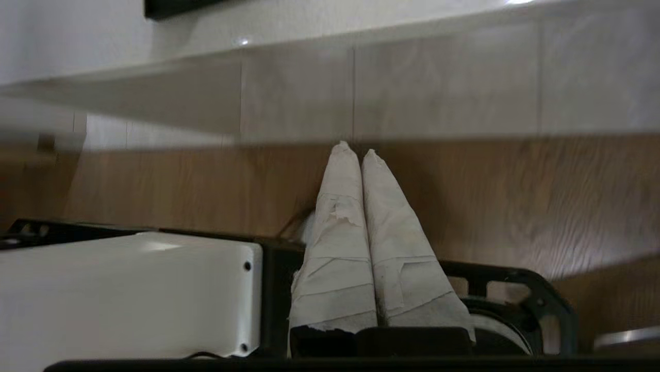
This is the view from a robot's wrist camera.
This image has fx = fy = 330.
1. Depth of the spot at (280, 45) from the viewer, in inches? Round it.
15 in.
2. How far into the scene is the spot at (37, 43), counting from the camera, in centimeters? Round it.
51 cm.
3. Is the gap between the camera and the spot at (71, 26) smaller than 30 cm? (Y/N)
N.
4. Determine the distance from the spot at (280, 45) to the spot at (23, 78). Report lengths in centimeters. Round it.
45 cm.
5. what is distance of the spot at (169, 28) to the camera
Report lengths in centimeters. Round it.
42 cm.
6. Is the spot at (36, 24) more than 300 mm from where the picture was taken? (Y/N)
Y.
